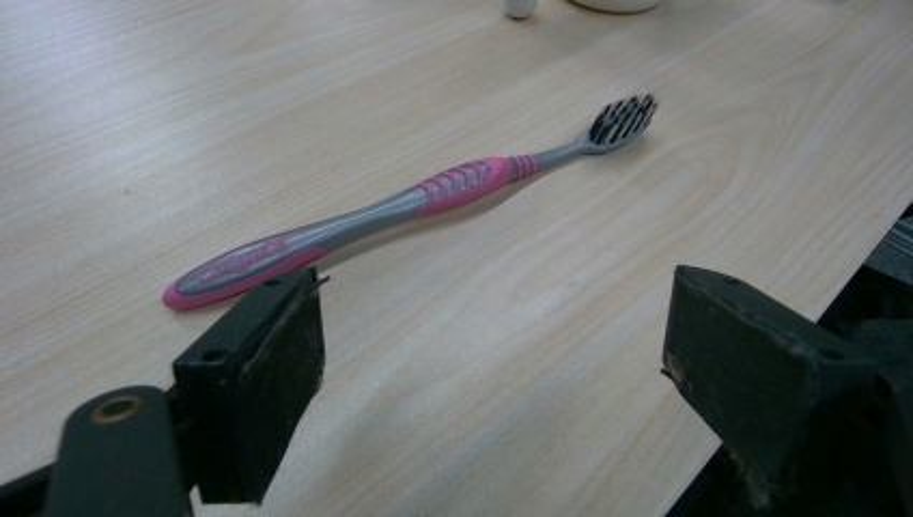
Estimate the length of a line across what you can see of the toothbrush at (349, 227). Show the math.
Physical span ≈ 19.1 cm
Edge pixels: (165, 299), (655, 110)
Apparent span = √((655 - 165)² + (299 - 110)²) = 525 px
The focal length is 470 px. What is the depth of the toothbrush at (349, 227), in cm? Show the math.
Depth = focal length × physical span / apparent span = 470 × 19.1 / 525 = 17.1 cm
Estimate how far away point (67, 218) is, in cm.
15.6
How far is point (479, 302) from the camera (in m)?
0.146
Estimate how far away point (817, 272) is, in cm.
15.9
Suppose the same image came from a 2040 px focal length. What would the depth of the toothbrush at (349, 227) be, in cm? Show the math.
Depth = focal length × physical span / apparent span = 2040 × 19.1 / 525 = 74.2 cm
